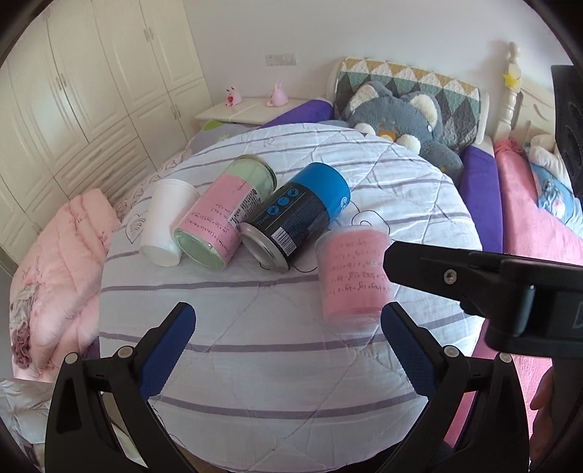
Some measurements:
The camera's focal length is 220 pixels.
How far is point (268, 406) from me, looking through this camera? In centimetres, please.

Approximately 14.4cm.

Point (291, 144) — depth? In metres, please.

Point (291, 144) sits about 0.391m away.

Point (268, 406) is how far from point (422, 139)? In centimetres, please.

They're about 88.4cm apart.

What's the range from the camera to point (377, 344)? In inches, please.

Point (377, 344) sits about 6.5in away.

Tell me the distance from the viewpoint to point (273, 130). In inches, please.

17.6in, roughly.

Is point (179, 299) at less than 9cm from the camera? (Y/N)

N

